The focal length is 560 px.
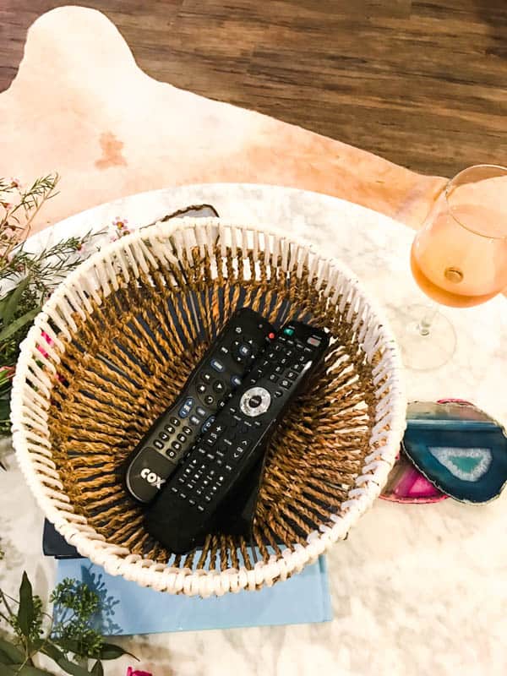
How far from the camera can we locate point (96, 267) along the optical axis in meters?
0.58

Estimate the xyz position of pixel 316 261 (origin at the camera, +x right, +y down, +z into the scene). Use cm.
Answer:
(7, -8, 60)

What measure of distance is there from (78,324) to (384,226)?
409 mm

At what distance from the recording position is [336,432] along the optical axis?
583 mm

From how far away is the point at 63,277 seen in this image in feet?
2.23

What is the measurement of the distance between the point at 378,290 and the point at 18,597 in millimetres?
516

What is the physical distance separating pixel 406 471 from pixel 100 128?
41.6 inches

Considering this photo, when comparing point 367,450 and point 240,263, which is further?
point 240,263

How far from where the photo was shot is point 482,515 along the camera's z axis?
571mm

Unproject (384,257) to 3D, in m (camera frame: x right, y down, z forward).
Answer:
(0.17, -0.10, 0.72)

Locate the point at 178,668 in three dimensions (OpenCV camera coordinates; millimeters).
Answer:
(-67, 299, 508)

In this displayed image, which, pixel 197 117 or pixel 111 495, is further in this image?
pixel 197 117

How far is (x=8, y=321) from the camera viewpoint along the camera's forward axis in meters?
0.59

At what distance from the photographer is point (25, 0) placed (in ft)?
5.32

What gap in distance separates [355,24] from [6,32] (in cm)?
98

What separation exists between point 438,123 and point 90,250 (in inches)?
43.1

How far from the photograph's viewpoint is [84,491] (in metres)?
0.53

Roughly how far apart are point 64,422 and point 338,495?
27 centimetres

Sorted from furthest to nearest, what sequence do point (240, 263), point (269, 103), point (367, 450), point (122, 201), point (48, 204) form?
point (269, 103) → point (48, 204) → point (122, 201) → point (240, 263) → point (367, 450)

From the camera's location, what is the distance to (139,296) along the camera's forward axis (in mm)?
630

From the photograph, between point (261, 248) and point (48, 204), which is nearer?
point (261, 248)

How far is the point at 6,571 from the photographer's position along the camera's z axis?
1.78 ft

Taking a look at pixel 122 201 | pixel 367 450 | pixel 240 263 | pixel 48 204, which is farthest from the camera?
pixel 48 204
